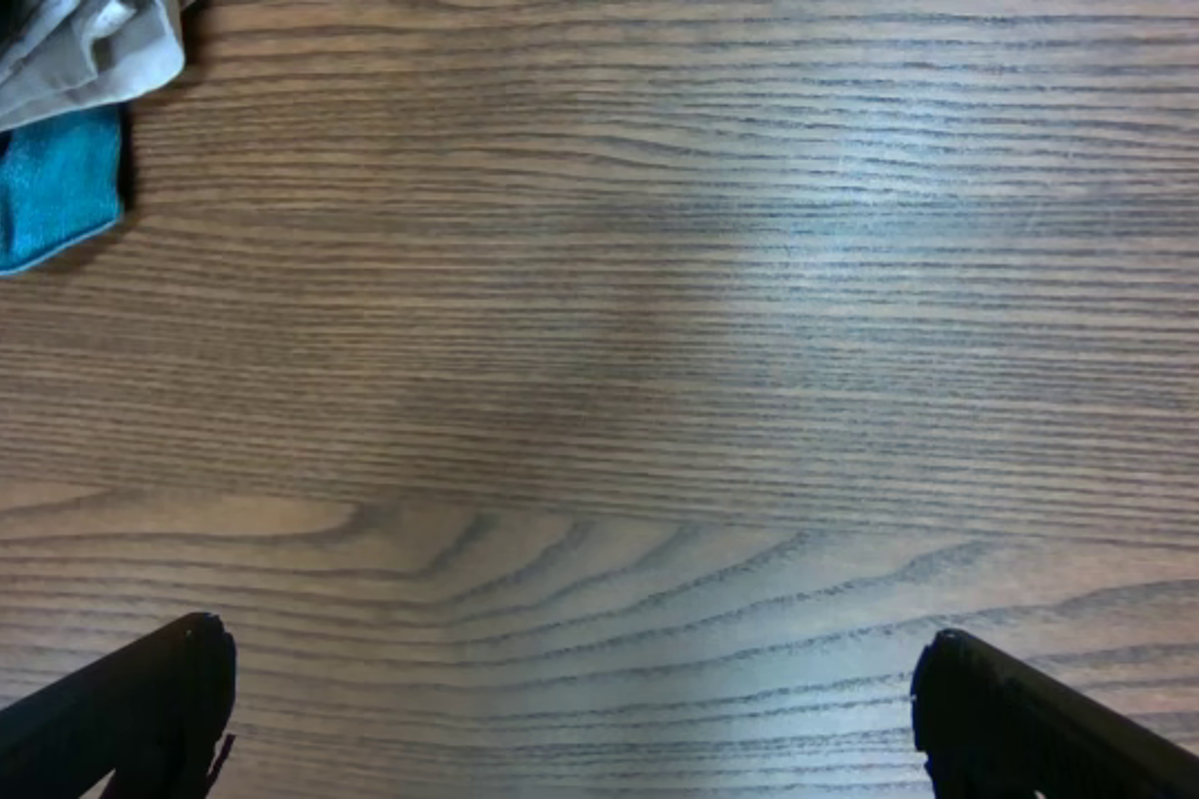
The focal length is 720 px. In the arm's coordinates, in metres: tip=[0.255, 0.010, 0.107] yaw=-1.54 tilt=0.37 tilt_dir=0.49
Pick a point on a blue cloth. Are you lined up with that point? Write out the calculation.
Blue cloth: at (12, 198)
Going straight down, the gripper lands at: (643, 467)
Error right in the picture ≈ -0.177 m
Error up in the picture ≈ 0.075 m
Picture right, in the arm's axes = (cos(yaw), sin(yaw)) = (cos(-1.54), sin(-1.54)) = (0.031, -1.000)
Picture up, in the arm's axes = (-sin(yaw), cos(yaw)) = (1.000, 0.031)
Move = error right × picture right + error up × picture up = -0.177 × (0.031, -1.000) + 0.075 × (1.000, 0.031) = (0.070, 0.179) m
Goal = tip + move = (0.255, 0.010) + (0.070, 0.179) = (0.325, 0.189) m
Length of the move = √(0.070² + 0.179²) = 0.192 m
Lined up (within 0.02 m)? 0.192 ≥ 0.02, so no
